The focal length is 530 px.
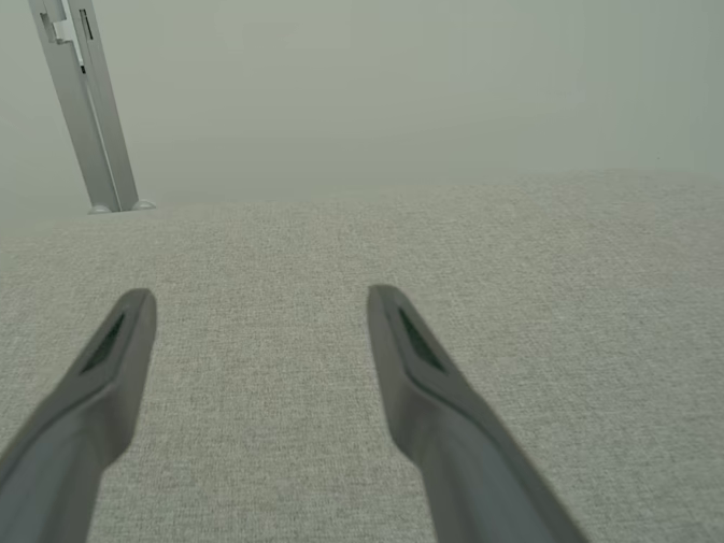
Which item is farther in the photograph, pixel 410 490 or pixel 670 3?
pixel 670 3

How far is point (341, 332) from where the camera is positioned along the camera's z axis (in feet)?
0.945

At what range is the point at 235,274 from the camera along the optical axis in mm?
332

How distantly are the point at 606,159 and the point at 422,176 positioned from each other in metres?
0.244

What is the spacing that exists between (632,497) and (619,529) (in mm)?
16

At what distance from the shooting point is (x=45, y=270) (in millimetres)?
333

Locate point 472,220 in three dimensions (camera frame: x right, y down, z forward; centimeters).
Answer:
(7.6, -3.6, 40.5)

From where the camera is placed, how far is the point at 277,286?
1.059ft

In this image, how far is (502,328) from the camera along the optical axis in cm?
29.9

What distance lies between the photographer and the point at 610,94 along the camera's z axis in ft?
2.458

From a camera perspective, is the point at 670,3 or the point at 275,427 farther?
the point at 670,3

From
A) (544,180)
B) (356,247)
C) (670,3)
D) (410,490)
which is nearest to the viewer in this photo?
(410,490)

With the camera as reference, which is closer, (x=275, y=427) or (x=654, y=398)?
(x=275, y=427)

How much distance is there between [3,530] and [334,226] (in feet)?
1.141

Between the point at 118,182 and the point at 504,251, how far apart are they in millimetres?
562

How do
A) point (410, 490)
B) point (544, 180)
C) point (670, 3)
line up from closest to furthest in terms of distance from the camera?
1. point (410, 490)
2. point (544, 180)
3. point (670, 3)

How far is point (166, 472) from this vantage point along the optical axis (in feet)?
0.695

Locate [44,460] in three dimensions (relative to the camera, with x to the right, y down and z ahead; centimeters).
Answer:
(-4.0, 2.5, 6.2)

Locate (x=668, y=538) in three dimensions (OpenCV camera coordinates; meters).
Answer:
(0.105, 0.093, 0.212)

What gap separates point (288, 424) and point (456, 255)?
0.564 ft

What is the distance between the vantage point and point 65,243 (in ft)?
1.204

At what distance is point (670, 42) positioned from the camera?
725mm

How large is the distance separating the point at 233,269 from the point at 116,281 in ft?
0.253
